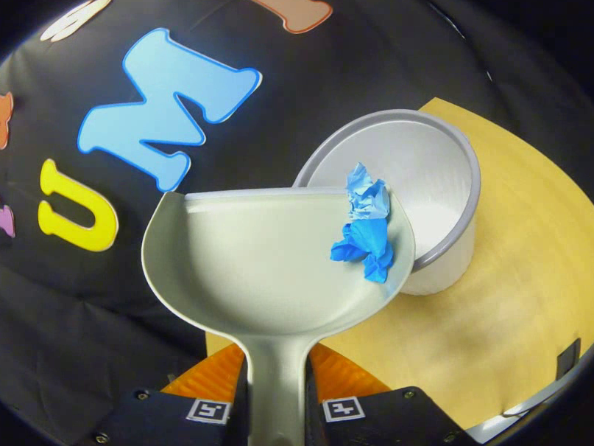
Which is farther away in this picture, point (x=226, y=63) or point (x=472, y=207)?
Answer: point (x=226, y=63)
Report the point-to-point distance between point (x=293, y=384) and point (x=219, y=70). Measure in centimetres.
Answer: 49.9cm
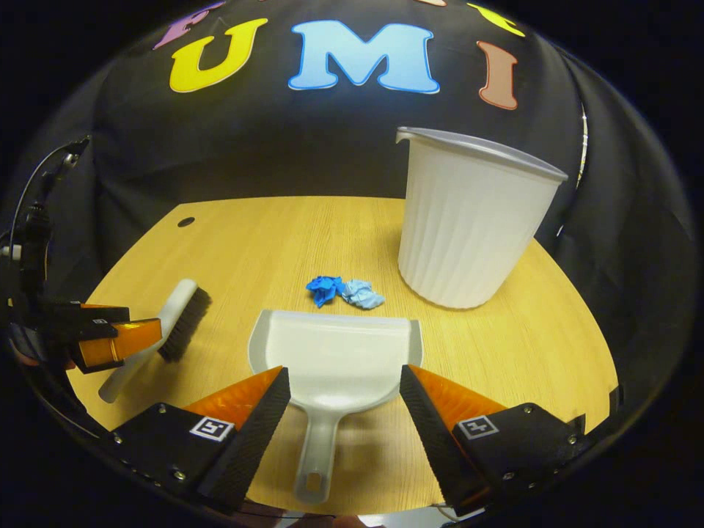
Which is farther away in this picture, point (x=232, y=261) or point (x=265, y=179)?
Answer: point (x=265, y=179)
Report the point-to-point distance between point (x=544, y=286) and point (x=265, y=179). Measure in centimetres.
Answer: 69.8cm
